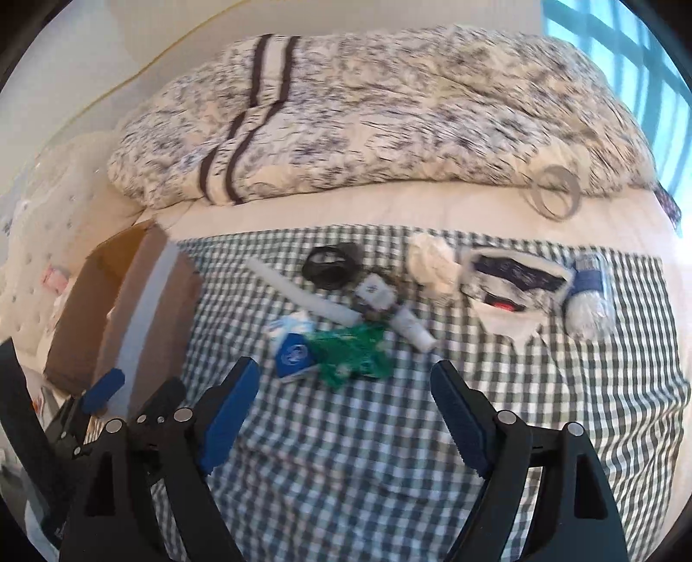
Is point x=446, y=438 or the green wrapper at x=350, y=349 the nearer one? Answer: Point x=446, y=438.
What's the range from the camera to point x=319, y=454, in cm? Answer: 22.3 centimeters.
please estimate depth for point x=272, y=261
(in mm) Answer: 387 millimeters.
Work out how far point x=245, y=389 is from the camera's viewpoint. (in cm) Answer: 9.5 centimeters.
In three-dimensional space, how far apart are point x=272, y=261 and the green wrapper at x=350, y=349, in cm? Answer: 19.9 centimeters.
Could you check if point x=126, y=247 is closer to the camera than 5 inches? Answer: No.
